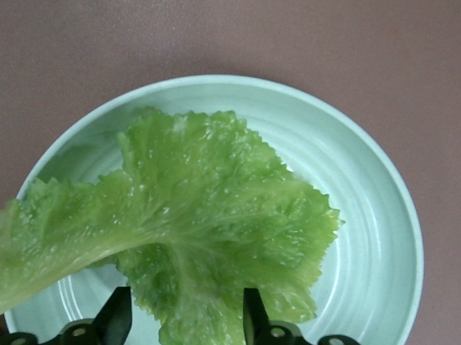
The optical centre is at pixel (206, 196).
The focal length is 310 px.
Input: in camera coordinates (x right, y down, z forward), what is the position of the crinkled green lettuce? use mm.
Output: (-2, 9, 134)
